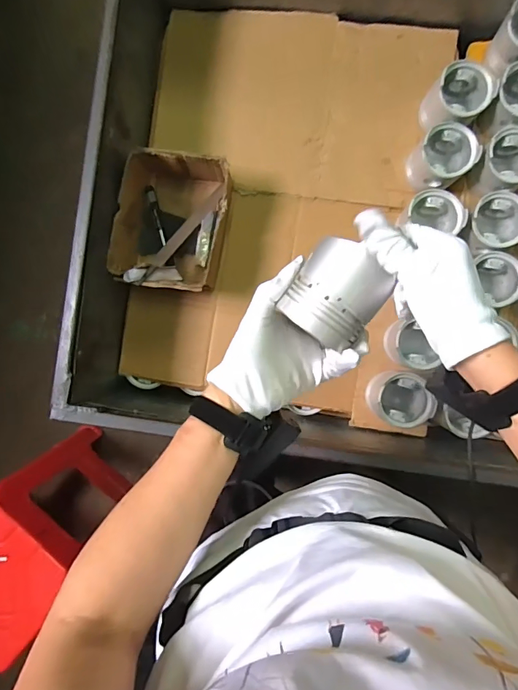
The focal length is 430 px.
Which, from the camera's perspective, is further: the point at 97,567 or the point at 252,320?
the point at 252,320

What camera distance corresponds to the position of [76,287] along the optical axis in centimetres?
62.1

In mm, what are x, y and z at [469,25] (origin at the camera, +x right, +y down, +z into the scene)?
(347, -527, 706)

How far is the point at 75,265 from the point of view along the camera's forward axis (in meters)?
0.623

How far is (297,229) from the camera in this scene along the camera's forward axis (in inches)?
29.86

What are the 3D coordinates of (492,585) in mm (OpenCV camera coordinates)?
(177, 182, 324)

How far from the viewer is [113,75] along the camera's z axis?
0.632 metres

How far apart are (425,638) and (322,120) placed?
755mm

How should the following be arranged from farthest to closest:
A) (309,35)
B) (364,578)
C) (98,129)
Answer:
(309,35) → (98,129) → (364,578)

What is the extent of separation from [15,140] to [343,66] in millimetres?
1289

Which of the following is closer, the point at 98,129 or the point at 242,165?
the point at 98,129

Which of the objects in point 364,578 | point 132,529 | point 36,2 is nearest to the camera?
point 364,578

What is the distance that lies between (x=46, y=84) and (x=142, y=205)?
1252 millimetres

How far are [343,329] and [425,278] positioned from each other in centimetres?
8.6

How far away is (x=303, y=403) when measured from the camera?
0.758m

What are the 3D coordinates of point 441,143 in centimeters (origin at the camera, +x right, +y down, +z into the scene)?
(29.0, -32.1, 68.1)

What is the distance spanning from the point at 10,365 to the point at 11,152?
2.456 feet

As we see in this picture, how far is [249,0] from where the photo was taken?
0.724 metres

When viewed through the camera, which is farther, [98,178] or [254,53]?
[254,53]

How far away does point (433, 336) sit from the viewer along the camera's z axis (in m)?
0.343

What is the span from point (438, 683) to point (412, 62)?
2.768 ft

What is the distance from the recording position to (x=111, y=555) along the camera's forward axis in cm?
32.7

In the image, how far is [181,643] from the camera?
0.322 metres
